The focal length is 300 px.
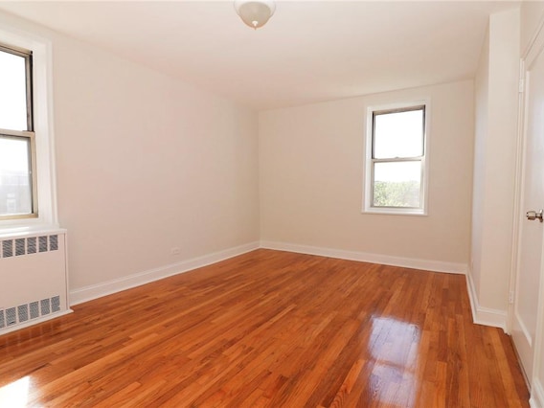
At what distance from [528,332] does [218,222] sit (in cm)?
391

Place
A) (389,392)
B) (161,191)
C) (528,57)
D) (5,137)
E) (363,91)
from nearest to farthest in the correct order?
1. (389,392)
2. (528,57)
3. (5,137)
4. (161,191)
5. (363,91)

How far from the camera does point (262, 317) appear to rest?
9.07ft

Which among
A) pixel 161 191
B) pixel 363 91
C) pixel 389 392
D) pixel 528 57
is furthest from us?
pixel 363 91

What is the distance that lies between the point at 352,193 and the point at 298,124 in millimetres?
1610

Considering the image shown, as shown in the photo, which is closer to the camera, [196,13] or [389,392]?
[389,392]

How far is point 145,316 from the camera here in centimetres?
275

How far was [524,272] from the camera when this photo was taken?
2.14m

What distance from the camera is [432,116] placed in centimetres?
433

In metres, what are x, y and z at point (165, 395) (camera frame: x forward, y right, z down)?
(1.70, -0.62, 1.10)

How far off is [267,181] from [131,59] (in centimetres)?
312

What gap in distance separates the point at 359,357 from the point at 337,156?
3.55 meters

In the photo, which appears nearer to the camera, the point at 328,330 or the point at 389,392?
the point at 389,392

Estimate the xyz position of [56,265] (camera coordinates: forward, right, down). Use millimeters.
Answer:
(2728, -2007, 574)

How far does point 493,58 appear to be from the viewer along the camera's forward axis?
2535mm

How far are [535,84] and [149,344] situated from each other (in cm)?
331

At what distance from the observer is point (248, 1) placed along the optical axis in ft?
7.18

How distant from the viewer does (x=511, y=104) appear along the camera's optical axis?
2.46 m

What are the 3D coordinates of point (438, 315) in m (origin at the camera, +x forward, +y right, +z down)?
(2.84, 1.57, 1.05)

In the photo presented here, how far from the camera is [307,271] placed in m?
4.30

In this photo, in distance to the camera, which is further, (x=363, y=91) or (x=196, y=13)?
(x=363, y=91)

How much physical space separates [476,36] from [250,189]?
387 centimetres

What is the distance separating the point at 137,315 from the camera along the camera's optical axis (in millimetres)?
2774
